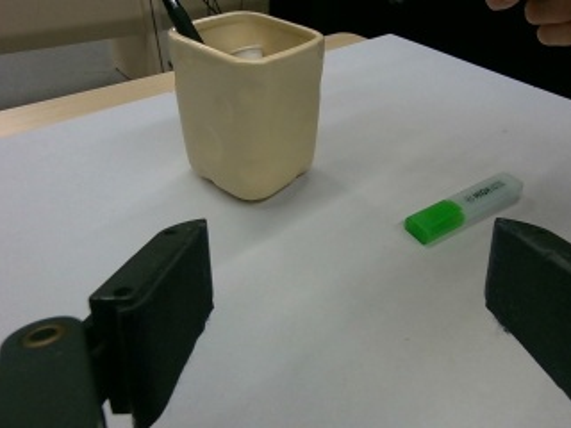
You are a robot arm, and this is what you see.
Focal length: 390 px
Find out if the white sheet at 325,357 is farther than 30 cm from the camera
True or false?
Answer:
False.
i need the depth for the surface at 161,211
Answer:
30.0 cm.
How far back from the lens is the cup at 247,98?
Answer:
The cup at 247,98 sits about 24.8 cm away.
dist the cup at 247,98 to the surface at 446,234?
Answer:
It comes to 17.7 cm.
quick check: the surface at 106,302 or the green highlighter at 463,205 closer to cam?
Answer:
The closer one is the surface at 106,302.
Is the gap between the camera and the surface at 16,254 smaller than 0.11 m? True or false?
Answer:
False.
